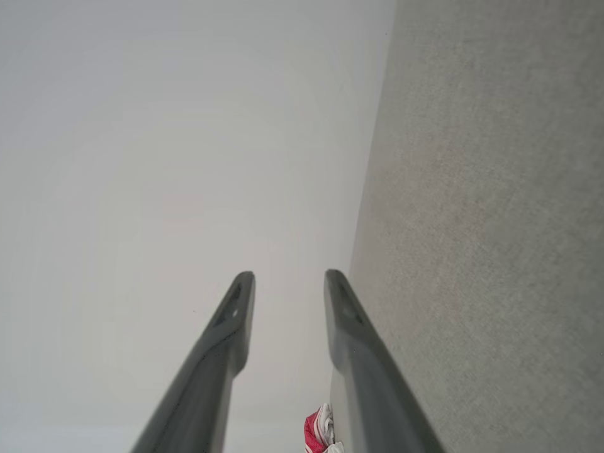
Under 1 m from the camera, the point at (124, 299)? Reply YES or NO. Answer: YES
how far past the point at (497, 328) is the point at (65, 71), depth-wise
Use metres. No need to be exact. Answer: 0.32 m
What's the spatial distance between the point at (323, 139) and the point at (124, 299) (metres)? No need to be exact. Answer: 0.53 m
How far away does the point at (418, 307) sit from the point where this was shot (metres)? No need to be exact. Answer: 0.24 m
Where along the depth axis is the point at (470, 112), counting from the camera (metres)? No need to be exact. Answer: 0.19 m
